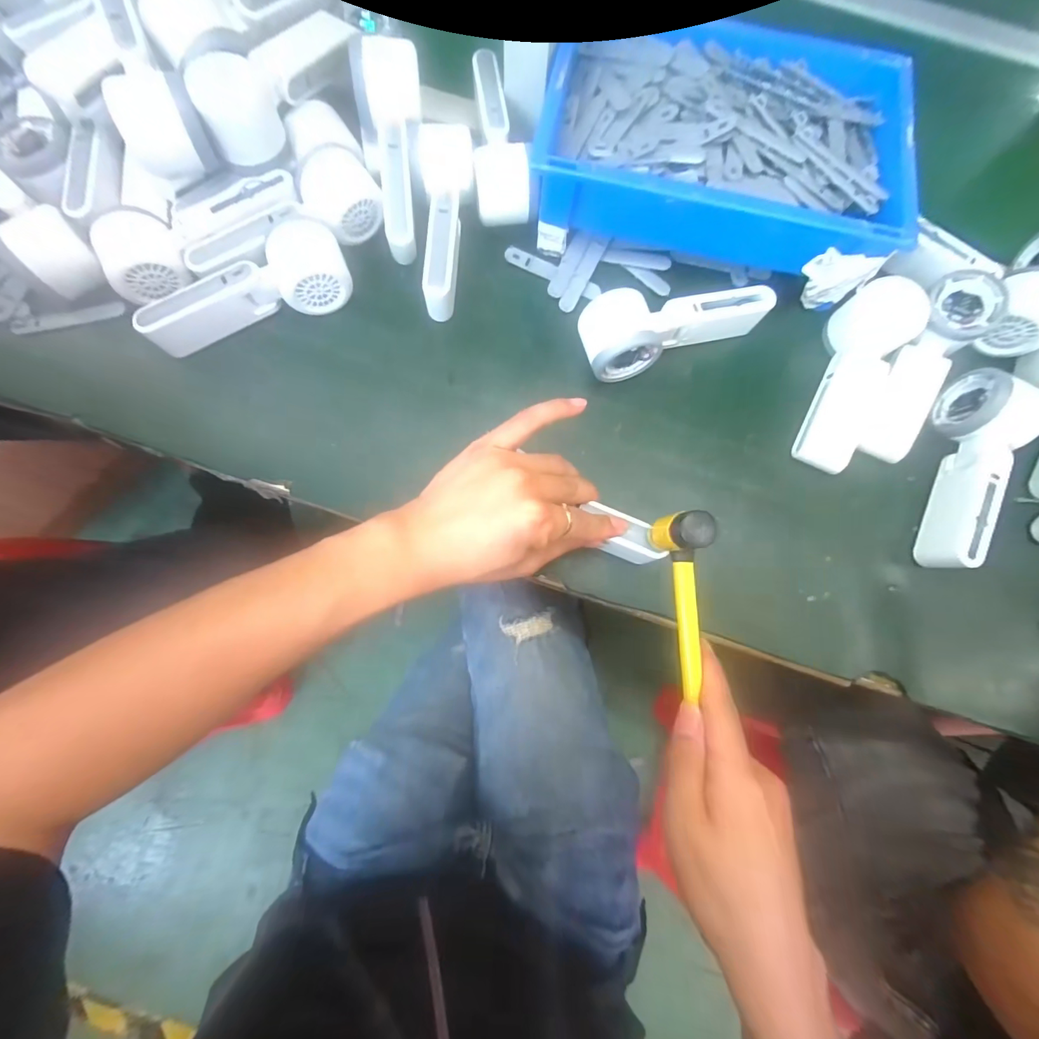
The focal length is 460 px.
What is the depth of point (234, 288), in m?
0.362
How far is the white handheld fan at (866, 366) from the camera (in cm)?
38.5
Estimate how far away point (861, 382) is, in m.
0.371
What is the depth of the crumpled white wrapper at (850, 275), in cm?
39.8
